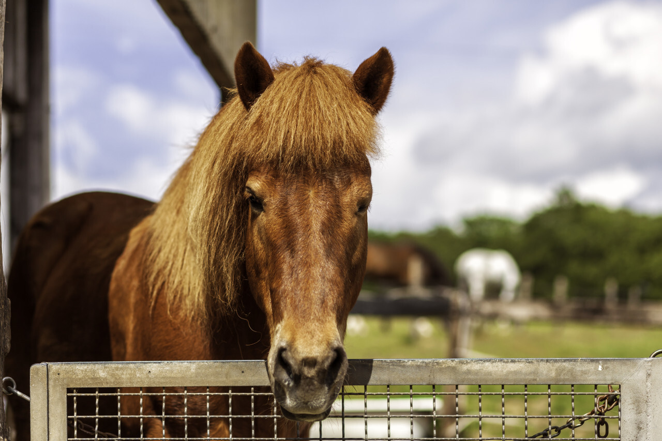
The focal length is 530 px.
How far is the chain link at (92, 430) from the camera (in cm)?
159.7
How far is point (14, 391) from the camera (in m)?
1.506
